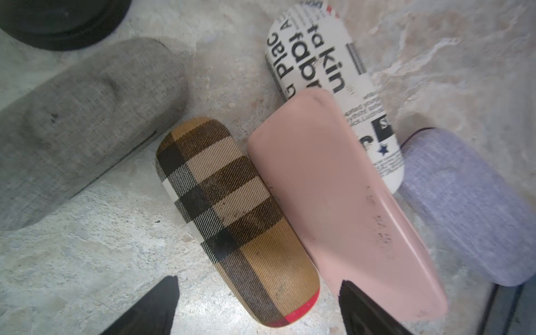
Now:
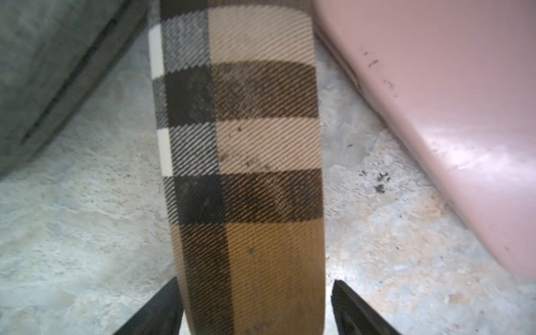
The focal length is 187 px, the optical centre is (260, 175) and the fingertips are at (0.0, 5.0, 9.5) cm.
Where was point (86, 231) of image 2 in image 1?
[88, 255]
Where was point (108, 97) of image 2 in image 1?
[126, 172]
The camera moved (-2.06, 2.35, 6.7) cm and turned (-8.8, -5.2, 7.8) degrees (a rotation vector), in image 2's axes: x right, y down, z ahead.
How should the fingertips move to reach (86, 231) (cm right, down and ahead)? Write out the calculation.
Match in image 1: (88, 255)
Lens distortion: small
With the camera's turn undone = (88, 255) rotated by (8.8, 5.2, -7.8) degrees = (134, 237)
Shift in x = 134 - 86 = 48 px
Pixels from centre = 134 - 260 = -126 px
Depth = (focal length * move right - pixels from centre * move ahead) / shift = (187 * (-2.06) - (-126) * 6.7) / 48 = (-385.22 - (-844.2)) / 48 = 458.98 / 48 = 9.6 cm
Right of the camera ≈ -8.9 cm
Down from the camera ≈ 2.7 cm
From the fingertips = (right, down, depth) - fingertips = (-8.9, 2.7, 9.6) - (0.0, 5.0, 9.5) = (-8.9, -2.3, 0.1) cm
Between the fingers? no
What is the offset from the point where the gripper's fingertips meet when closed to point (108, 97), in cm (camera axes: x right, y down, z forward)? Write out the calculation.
Match in image 1: (126, 172)
Lens distortion: small
With the camera's turn undone = (126, 172) rotated by (8.8, 5.2, -7.8) degrees = (148, 160)
Shift in y = 160 - 97 = 63 px
Pixels from centre = 160 - 175 = -15 px
Depth = (focal length * move down - pixels from centre * move ahead) / shift = (187 * 2.35 - (-15) * 6.7) / 63 = (439.45 - (-100.5)) / 63 = 539.95 / 63 = 8.6 cm
Right of the camera ≈ -7.0 cm
Down from the camera ≈ -3.4 cm
From the fingertips = (right, down, depth) - fingertips = (-7.0, -3.4, 8.6) - (0.0, 5.0, 9.5) = (-7.0, -8.4, -0.9) cm
Between the fingers? no
